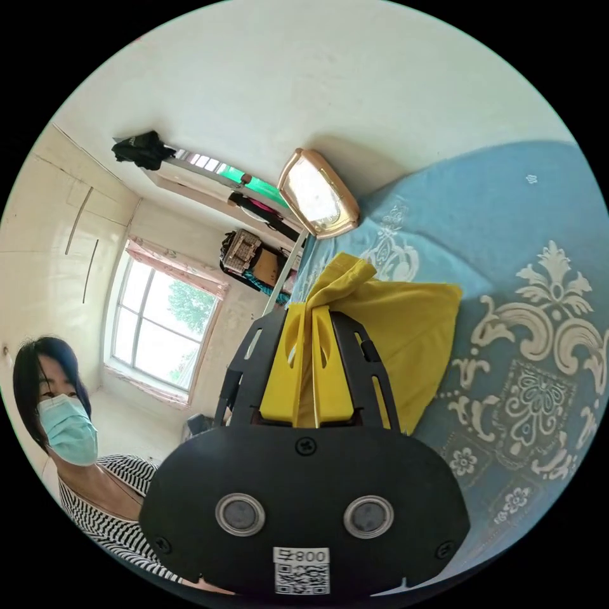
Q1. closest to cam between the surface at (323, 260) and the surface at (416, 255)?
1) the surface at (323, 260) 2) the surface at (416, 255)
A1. 2

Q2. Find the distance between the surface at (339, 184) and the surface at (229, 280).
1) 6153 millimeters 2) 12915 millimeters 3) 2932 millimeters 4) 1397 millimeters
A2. 3

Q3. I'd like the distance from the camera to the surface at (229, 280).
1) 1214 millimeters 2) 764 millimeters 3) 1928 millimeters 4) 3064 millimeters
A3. 4

